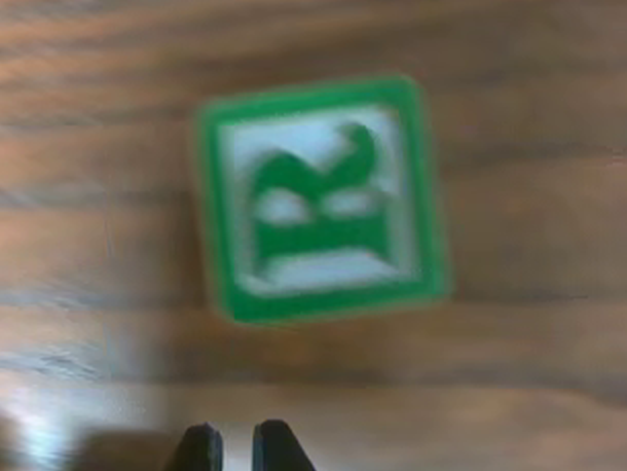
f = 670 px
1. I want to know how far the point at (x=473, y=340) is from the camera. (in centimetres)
12.2 cm
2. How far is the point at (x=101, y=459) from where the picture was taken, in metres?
0.118 m
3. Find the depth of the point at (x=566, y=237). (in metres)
0.123 m
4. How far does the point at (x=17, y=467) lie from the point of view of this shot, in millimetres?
117 mm
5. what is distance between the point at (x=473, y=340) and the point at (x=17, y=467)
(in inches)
3.4 in
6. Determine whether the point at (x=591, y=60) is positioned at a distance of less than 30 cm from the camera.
Yes
